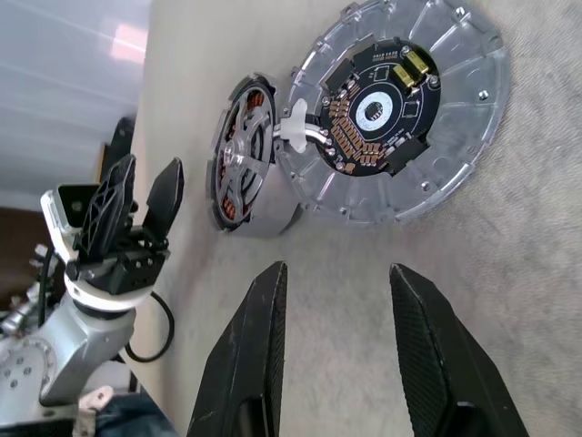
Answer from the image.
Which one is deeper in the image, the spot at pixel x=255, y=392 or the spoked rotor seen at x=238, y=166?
the spoked rotor seen at x=238, y=166
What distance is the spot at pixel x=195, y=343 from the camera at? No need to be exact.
286 mm
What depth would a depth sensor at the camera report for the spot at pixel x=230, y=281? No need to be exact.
254 mm
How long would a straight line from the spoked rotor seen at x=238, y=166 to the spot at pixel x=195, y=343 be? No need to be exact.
157 mm
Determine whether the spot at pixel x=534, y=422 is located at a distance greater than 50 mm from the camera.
yes
